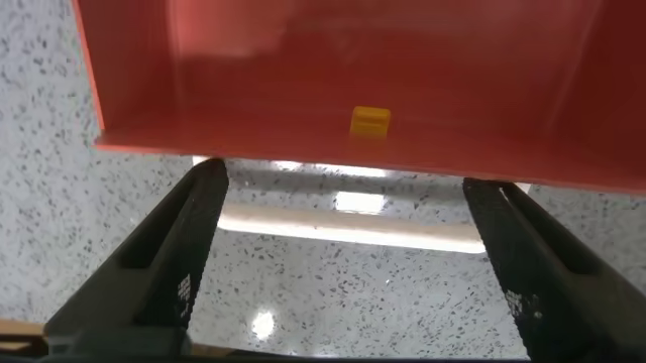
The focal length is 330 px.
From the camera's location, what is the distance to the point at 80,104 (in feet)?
0.572

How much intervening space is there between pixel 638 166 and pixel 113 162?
243 mm

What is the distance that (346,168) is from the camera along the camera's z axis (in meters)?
0.182

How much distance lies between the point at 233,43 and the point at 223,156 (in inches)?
2.83

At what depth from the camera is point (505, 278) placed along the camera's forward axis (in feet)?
0.303

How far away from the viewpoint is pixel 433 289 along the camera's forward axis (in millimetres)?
214

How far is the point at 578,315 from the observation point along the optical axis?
64 mm

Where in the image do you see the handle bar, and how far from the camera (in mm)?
[343, 227], 172 mm

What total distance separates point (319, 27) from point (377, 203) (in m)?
0.098

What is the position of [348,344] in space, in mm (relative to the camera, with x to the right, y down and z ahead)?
(21, 116, 238)

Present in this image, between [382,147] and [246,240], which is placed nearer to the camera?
[382,147]

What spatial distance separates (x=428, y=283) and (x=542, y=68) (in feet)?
0.452

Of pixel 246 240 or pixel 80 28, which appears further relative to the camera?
pixel 246 240

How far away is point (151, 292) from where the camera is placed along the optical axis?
6.6cm

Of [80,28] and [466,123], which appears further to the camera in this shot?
[466,123]

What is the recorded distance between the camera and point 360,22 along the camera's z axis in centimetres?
14.6

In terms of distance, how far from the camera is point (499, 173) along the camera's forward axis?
10.4cm

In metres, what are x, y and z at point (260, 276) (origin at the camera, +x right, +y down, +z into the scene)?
(-0.039, 0.061, 0.216)
